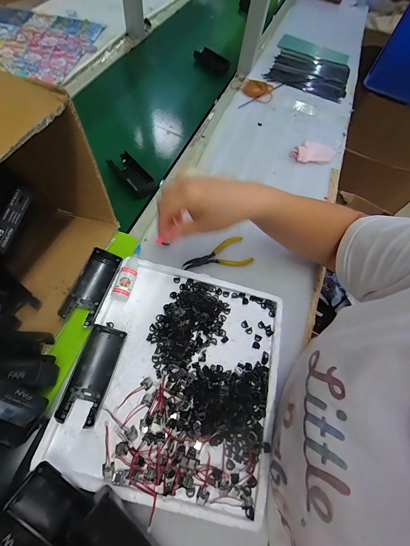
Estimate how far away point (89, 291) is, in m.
0.341
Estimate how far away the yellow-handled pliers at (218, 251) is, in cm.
42.9
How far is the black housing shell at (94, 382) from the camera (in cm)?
30.7
